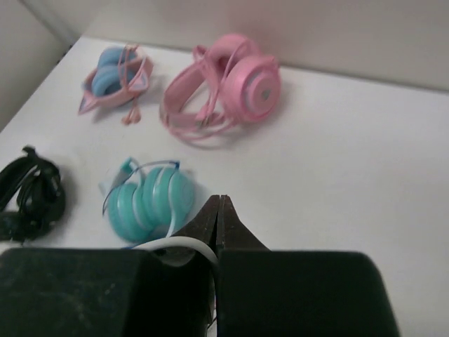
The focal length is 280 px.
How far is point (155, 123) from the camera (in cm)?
54.8
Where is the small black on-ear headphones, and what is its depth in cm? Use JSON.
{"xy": [31, 175], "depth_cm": 49.3}
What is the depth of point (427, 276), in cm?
32.7
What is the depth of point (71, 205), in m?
0.514
